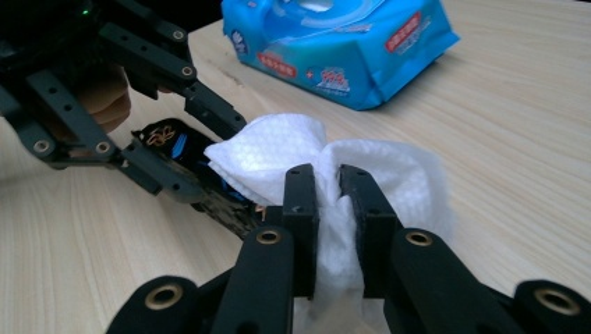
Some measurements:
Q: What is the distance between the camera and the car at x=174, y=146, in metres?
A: 0.162
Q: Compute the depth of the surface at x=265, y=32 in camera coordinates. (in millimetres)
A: 279
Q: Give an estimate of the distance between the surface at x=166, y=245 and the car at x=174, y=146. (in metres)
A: 0.074
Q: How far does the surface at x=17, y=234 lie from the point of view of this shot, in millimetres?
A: 226
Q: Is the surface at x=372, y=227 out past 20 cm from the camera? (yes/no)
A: No
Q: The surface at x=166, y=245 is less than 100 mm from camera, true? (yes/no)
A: No
